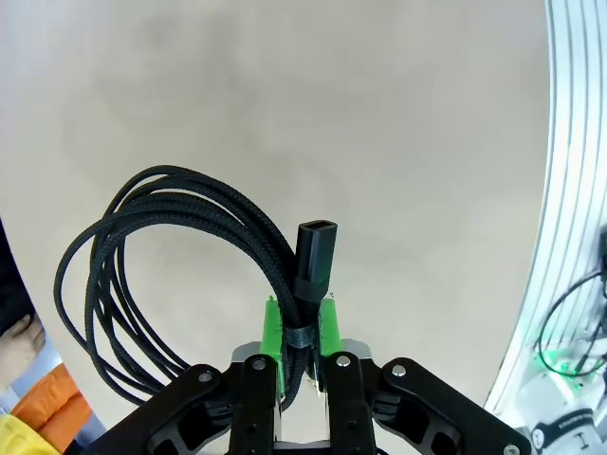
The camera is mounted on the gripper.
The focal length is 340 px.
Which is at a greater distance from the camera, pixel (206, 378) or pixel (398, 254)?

My answer is pixel (398, 254).

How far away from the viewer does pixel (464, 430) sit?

Estimated at 7.1 centimetres.

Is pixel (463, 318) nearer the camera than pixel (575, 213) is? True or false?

true

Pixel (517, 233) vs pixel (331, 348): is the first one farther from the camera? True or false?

true

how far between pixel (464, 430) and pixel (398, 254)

I get 21.5 centimetres.

